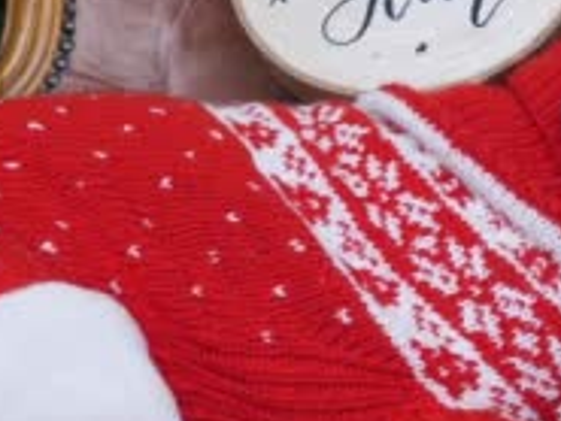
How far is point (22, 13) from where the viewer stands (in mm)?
1635

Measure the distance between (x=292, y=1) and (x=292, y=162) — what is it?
288 mm

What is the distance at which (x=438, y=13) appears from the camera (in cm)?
149

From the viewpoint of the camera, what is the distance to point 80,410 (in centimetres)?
111

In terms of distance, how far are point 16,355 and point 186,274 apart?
0.50 ft

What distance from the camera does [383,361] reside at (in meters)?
1.23

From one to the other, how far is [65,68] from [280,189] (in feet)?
1.39

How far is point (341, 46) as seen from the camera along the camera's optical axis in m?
1.51

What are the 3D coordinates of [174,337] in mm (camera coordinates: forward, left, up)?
(1201, 71, -86)

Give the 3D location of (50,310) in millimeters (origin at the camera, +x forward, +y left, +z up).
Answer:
(1120, 144, -63)

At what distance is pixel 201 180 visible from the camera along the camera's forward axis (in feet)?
4.12

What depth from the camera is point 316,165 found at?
1283mm

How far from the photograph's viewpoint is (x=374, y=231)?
1252 millimetres

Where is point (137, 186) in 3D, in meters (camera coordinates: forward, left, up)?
(1.24, 0.10, 0.02)

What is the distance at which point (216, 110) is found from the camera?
53.4 inches

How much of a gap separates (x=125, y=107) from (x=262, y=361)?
22cm

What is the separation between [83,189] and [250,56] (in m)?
0.43
